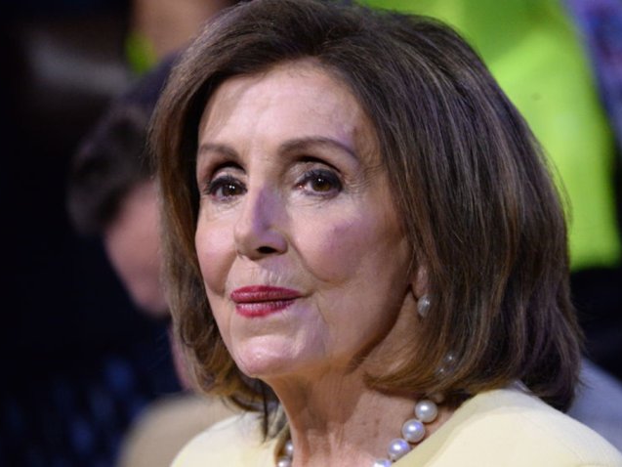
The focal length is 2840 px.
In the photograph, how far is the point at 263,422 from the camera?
12.0 ft

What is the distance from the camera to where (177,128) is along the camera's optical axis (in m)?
3.41

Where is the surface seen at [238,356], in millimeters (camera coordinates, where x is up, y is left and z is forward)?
(-135, 80, 3129)

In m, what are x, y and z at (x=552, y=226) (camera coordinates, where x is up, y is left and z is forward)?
(0.01, -0.27, 3.22)

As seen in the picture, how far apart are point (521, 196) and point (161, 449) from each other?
253 cm

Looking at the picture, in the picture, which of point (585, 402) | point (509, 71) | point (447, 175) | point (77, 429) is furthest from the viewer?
point (77, 429)

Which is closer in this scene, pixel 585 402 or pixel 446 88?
pixel 446 88

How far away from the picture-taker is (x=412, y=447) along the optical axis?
320 cm

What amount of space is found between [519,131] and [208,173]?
1.19 feet

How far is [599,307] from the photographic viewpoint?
5.16 m

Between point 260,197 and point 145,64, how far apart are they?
3.47 m

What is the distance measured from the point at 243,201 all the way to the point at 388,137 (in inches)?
7.9

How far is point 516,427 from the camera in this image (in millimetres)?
2969

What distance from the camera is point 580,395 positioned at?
11.4ft

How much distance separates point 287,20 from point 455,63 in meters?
0.20

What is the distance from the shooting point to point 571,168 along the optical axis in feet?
16.6

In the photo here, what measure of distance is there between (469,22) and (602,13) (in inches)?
23.6

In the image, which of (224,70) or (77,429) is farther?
(77,429)

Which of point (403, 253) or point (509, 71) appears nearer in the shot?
point (403, 253)

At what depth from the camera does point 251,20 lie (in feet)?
10.8

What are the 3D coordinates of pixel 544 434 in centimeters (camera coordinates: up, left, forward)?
(-21, -24, 293)

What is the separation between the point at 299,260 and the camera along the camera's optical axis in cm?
308

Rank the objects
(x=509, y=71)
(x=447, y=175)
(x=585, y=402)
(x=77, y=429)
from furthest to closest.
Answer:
(x=77, y=429) > (x=509, y=71) > (x=585, y=402) > (x=447, y=175)
